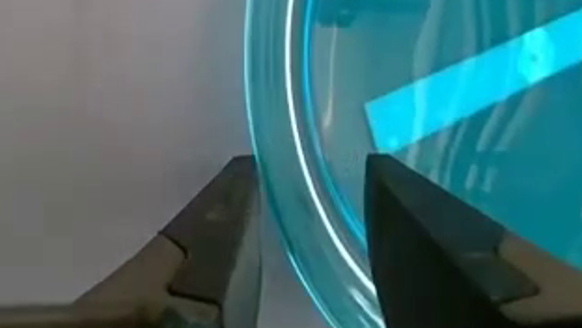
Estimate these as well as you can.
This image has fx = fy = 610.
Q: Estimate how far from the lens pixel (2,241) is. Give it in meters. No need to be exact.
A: 0.10 meters
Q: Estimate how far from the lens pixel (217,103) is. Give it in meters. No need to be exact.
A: 0.12 meters
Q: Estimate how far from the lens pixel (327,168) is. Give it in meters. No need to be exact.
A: 0.13 meters
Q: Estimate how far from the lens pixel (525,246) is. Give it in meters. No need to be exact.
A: 0.07 meters
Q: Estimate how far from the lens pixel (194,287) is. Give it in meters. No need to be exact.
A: 0.06 meters
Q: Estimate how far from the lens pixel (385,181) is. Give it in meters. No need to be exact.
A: 0.09 meters
